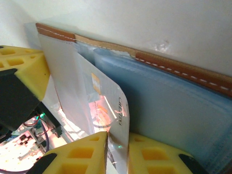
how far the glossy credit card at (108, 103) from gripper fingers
28 mm
